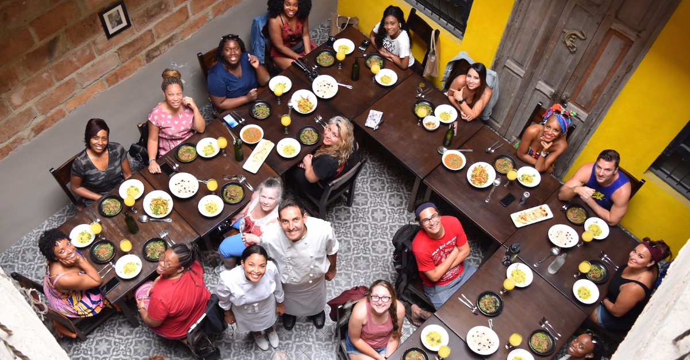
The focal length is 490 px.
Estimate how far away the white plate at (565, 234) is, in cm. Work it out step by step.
Edges: (548, 235), (578, 236)
True span: about 29.2 cm
Span in pixels = sqrt((578 - 548)^2 + (236 - 235)^2) = 30 px
Distance from the camera = focal length * true span / span in pixels = 490 * 29.2 / 30 = 476.9 cm
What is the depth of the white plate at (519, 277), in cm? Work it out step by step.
Edges: (506, 274), (533, 274)
True span: about 24.2 cm
Span in pixels = 533 - 506 = 27 px
Distance from the camera = focal length * true span / span in pixels = 490 * 24.2 / 27 = 439.2 cm
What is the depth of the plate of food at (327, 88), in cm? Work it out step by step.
Edges: (311, 86), (338, 86)
True span: about 30.7 cm
Span in pixels = 338 - 311 = 27 px
Distance from the camera = focal length * true span / span in pixels = 490 * 30.7 / 27 = 557.1 cm
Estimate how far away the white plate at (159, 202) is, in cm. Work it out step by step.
Edges: (142, 203), (173, 203)
True span: about 28.8 cm
Span in pixels = 173 - 142 = 31 px
Distance from the camera = focal length * true span / span in pixels = 490 * 28.8 / 31 = 455.2 cm
